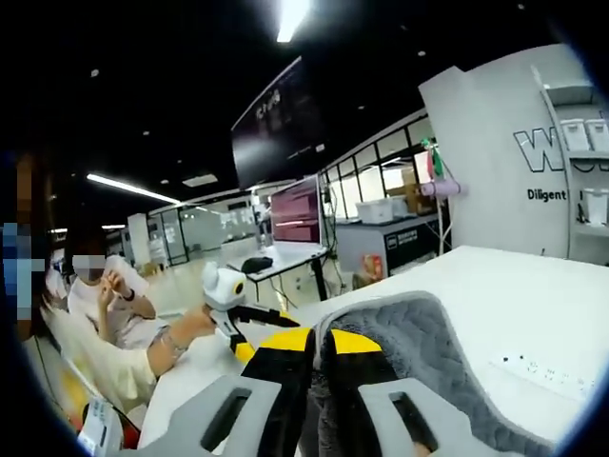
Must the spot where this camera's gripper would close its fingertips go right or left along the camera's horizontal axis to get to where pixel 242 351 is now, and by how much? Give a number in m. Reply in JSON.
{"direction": "left", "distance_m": 0.131}

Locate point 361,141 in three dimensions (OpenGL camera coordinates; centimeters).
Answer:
(110.8, 237.3, -448.1)

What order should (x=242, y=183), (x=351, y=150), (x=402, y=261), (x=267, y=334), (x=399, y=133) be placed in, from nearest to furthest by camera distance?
1. (x=267, y=334)
2. (x=242, y=183)
3. (x=402, y=261)
4. (x=399, y=133)
5. (x=351, y=150)

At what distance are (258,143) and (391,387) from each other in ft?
2.740

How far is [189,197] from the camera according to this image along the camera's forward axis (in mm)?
5620

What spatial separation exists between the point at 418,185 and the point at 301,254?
7.817ft

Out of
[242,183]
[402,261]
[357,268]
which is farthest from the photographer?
[357,268]

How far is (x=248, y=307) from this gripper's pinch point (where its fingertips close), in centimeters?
31.2

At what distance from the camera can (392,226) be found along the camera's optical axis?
6.829 ft

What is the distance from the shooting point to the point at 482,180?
1.692 m

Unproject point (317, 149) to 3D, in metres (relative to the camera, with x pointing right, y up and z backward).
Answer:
(0.003, 0.243, -0.514)

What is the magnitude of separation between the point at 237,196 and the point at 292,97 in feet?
20.091

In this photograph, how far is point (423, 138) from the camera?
2951mm

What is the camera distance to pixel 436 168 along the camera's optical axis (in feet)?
6.233

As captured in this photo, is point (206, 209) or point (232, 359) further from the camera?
point (206, 209)

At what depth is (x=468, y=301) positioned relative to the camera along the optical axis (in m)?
0.381

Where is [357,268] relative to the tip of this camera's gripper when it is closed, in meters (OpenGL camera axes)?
(0.516, -0.347, -2.399)

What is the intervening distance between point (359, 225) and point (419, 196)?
92.7cm

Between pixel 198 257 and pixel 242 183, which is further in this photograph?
pixel 198 257

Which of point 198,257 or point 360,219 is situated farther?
point 198,257

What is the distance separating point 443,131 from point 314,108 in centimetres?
244.3

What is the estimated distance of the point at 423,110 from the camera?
2.689 meters

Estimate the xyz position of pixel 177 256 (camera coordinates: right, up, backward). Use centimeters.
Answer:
(-471.6, -64.4, -565.3)

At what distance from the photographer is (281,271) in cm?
57.9

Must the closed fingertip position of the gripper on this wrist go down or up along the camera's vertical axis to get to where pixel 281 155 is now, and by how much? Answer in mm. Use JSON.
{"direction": "up", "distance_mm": 333}

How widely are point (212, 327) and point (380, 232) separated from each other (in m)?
1.960

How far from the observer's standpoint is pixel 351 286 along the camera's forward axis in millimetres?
2374
